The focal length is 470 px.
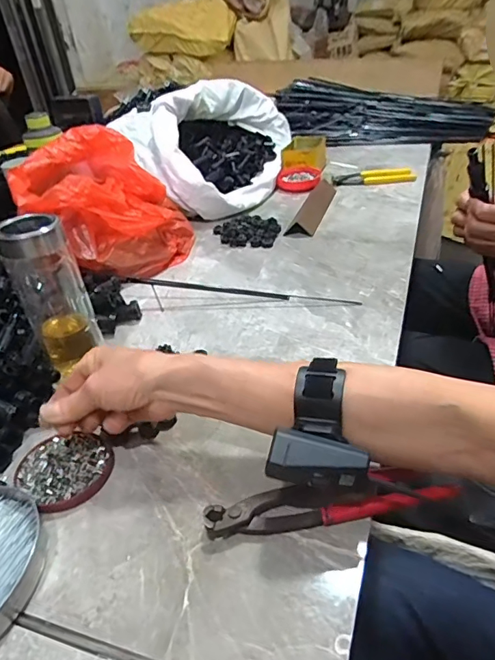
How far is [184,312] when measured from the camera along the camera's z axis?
0.630 meters

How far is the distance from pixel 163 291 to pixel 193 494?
34.5 centimetres

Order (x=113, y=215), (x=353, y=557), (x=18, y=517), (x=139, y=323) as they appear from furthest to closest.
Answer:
1. (x=113, y=215)
2. (x=139, y=323)
3. (x=18, y=517)
4. (x=353, y=557)

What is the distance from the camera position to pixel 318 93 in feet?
4.039

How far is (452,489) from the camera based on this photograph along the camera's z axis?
0.360 m

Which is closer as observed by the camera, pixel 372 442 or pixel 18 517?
pixel 372 442

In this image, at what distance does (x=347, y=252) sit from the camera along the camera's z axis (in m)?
0.736

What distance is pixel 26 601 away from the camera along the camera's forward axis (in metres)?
0.323

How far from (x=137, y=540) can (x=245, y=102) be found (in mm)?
925

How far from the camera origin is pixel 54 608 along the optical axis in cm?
32.3

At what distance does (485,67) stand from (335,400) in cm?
211.0

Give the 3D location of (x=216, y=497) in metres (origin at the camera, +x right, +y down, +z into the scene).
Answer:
(-0.026, 0.141, 0.386)

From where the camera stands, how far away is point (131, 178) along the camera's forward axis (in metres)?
0.784

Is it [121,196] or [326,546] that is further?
[121,196]

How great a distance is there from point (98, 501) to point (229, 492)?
0.368ft

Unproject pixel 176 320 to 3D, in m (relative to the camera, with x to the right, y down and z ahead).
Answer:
(-0.091, -0.011, 0.614)

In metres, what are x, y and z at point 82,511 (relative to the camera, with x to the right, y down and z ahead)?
(-0.139, 0.153, 0.388)

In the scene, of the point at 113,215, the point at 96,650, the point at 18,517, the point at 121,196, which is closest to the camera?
the point at 96,650

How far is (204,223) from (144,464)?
0.535 m

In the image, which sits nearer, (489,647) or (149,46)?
(489,647)

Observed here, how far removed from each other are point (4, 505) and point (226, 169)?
28.25 inches

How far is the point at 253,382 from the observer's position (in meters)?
0.363

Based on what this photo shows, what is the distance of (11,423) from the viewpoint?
1.471 ft
